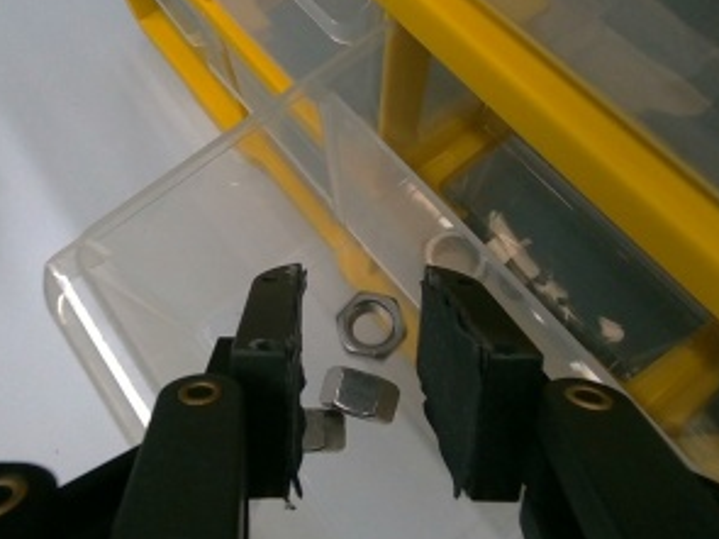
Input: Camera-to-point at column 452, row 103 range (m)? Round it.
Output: 0.19m
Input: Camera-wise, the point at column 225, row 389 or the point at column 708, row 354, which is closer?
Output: the point at column 225, row 389
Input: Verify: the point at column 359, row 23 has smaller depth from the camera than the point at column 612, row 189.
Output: no
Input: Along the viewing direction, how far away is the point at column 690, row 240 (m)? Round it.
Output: 0.09m
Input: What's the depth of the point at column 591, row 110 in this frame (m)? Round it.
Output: 0.10m
